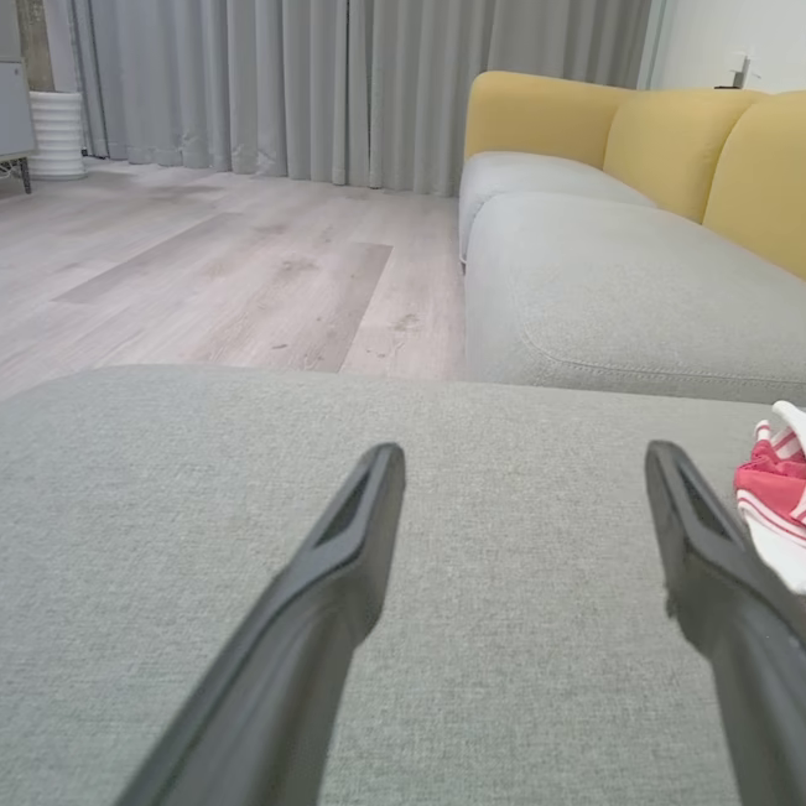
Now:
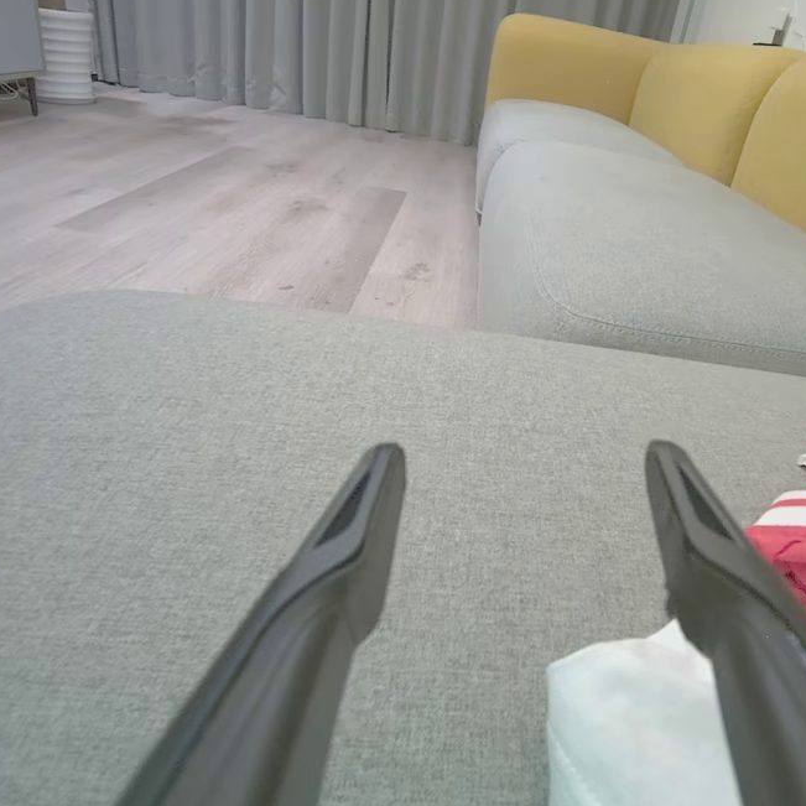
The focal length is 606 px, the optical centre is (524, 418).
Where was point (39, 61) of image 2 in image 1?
[30, 141]
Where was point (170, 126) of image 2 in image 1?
[160, 196]
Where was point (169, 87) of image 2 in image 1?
[157, 158]
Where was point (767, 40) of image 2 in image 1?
[727, 83]
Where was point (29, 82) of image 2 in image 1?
[21, 161]
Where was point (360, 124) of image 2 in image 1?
[345, 183]
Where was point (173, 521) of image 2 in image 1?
[197, 575]
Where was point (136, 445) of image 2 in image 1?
[159, 508]
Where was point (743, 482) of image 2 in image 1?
hidden
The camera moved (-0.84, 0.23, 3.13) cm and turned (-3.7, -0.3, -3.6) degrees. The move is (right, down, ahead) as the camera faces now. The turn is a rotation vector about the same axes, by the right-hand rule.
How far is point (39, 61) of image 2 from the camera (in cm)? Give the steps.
Match in image 1: (30, 141)
Lens distortion: too large to triangulate
Depth: about 218.2 cm
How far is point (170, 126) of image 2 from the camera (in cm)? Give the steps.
Match in image 1: (160, 196)
Lens distortion: too large to triangulate
Depth: about 251.1 cm
